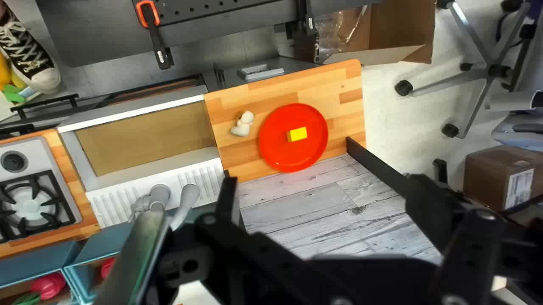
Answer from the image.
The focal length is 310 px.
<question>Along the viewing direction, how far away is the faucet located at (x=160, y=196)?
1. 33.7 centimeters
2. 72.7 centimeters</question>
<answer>2.</answer>
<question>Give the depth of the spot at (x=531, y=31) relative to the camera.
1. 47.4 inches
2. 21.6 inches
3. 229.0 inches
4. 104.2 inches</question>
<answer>1.</answer>
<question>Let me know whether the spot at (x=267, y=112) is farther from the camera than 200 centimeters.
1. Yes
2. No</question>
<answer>2.</answer>
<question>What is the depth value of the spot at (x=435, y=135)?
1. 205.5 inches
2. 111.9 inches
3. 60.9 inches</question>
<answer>3.</answer>
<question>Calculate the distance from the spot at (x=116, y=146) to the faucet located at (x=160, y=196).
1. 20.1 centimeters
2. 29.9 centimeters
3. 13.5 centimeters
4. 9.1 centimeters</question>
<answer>1.</answer>
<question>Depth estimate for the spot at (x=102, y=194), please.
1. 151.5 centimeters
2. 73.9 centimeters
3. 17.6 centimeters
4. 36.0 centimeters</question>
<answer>2.</answer>
